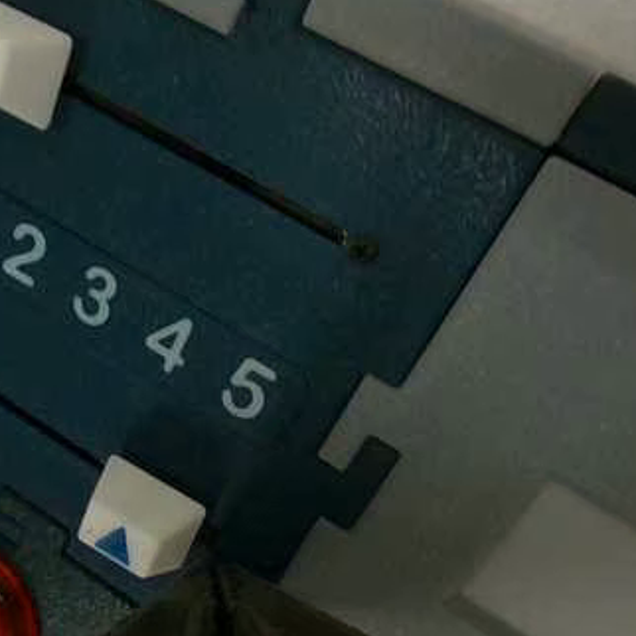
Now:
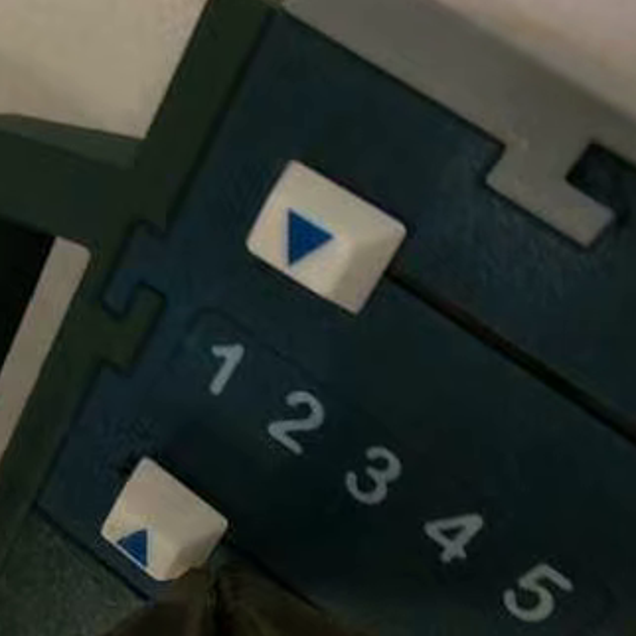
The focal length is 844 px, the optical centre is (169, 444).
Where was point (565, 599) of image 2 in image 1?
[272, 390]
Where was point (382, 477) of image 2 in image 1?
[102, 296]
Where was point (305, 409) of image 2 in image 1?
[29, 241]
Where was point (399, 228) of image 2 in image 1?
[66, 39]
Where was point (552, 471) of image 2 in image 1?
[238, 262]
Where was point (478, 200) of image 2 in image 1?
[132, 6]
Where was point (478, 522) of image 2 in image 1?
[188, 326]
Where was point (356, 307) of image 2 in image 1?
[43, 122]
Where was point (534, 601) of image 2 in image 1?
[247, 397]
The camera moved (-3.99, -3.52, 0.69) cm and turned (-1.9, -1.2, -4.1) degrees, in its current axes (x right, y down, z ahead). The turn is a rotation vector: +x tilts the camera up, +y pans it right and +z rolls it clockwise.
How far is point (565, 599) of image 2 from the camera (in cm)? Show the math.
In image 1: (272, 390)
Lens distortion: small
With the camera's turn undone = (272, 390) rotated by (1.9, 1.2, 4.1) degrees = (295, 370)
Parallax in x = 295 - 565 = -270 px
Pixels from centre = 295 - 169 = 126 px
Depth = (focal length × move right - pixels from centre × move ahead) / parallax = (844 × (-3.99) - 126 × 0.69) / (-270) = (-3367.56 - 86.94) / (-270) = -3454.5 / (-270) = 12.8 cm
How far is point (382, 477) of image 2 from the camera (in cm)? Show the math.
In image 1: (102, 296)
Lens distortion: small
With the camera's turn undone = (102, 296) rotated by (1.9, 1.2, 4.1) degrees = (131, 263)
Parallax in x = 131 - 382 = -251 px
Pixels from centre = 131 - 169 = -38 px
Depth = (focal length × move right - pixels from centre × move ahead) / parallax = (844 × (-3.99) - (-38) × 0.69) / (-251) = (-3367.56 - (-26.22)) / (-251) = -3341.34 / (-251) = 13.3 cm
